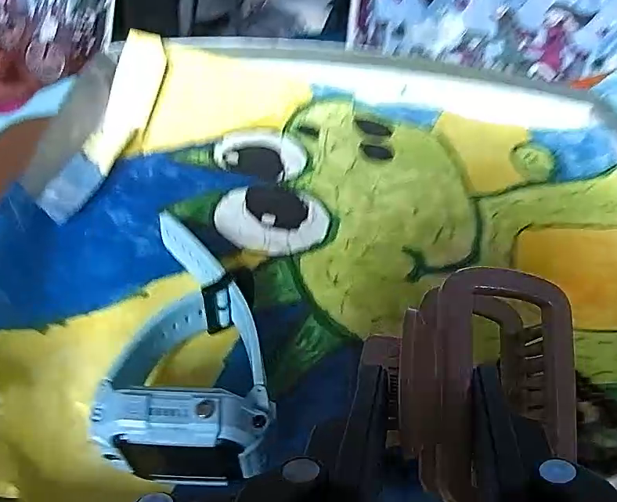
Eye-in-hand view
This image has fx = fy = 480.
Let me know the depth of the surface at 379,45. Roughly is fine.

That's 0.74 m.

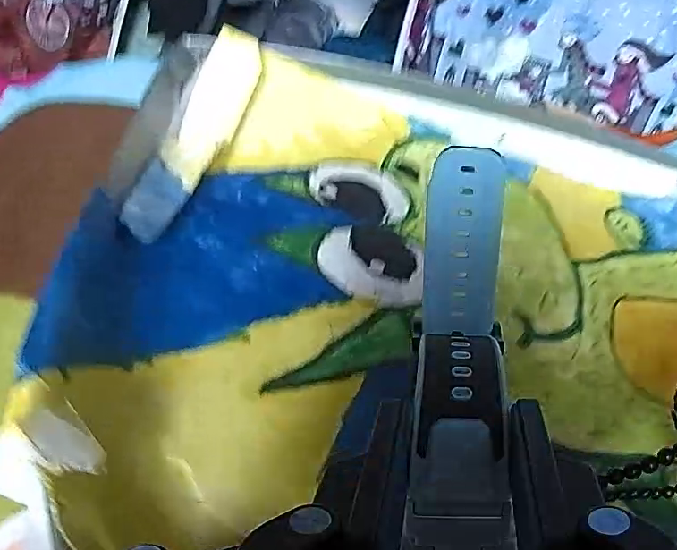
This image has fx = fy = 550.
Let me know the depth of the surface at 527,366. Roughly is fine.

That's 0.22 m.

